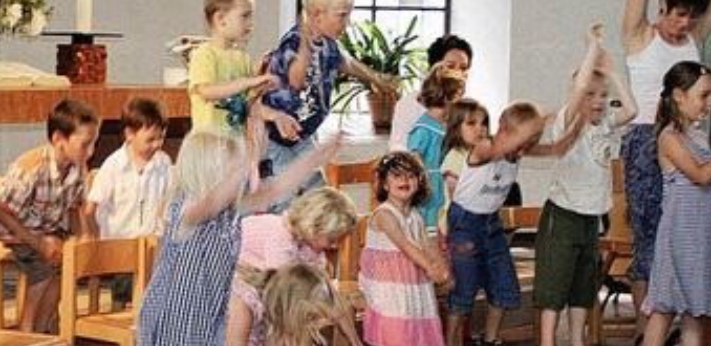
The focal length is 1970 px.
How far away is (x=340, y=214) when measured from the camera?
21.3ft

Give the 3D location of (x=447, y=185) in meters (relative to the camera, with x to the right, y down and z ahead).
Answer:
(0.39, 0.05, 8.45)

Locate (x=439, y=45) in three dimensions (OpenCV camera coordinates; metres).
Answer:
(0.38, -0.58, 8.94)

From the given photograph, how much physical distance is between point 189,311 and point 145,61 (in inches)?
240

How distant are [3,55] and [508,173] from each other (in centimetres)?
439

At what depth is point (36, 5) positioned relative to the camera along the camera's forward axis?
813 cm

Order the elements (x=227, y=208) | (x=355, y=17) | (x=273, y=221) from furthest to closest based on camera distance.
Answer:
(x=355, y=17), (x=273, y=221), (x=227, y=208)

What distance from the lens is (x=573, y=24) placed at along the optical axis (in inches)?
467

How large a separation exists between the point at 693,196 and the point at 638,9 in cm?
87

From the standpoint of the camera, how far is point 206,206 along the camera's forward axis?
5.43 metres

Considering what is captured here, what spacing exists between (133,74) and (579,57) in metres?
2.67

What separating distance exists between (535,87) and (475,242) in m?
4.20

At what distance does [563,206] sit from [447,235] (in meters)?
0.48

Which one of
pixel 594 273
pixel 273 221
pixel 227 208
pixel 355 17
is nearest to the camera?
pixel 227 208

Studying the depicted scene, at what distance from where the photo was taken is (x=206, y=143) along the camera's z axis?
5.46 meters

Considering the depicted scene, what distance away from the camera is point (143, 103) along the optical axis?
7.07 m

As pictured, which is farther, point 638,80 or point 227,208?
point 638,80

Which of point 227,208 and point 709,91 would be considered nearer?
point 227,208

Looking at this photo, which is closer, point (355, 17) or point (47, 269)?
point (47, 269)

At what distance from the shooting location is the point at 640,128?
7748 mm

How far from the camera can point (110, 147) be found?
8.92 metres

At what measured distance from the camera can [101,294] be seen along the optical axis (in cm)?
807

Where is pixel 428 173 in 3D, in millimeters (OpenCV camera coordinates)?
(306, 0, 8255)
